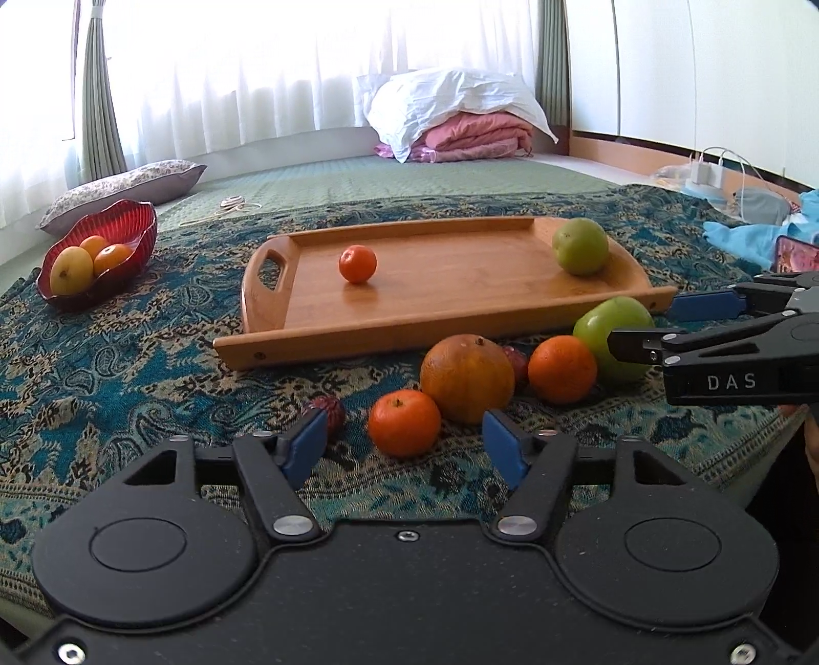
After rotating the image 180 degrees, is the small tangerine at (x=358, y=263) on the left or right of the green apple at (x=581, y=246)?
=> Right
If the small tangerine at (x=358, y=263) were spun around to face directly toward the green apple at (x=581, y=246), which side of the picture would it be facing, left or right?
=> Right
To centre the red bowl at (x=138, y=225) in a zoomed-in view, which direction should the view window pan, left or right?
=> Left
